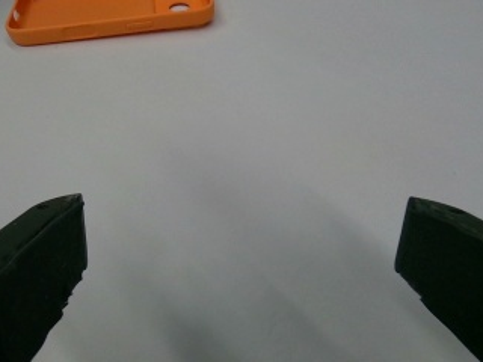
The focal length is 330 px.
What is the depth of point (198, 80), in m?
0.212
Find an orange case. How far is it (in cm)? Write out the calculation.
Position in the image: (107, 20)
Edges: (6, 23), (209, 23)
Apparent size = 209 - 6 = 203 px
Actual size ≈ 15.0 cm
Distance = focal length × actual size / apparent size = 330 × 15.0 / 203 = 24.4 cm
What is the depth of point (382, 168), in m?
0.168
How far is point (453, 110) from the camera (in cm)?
19.1
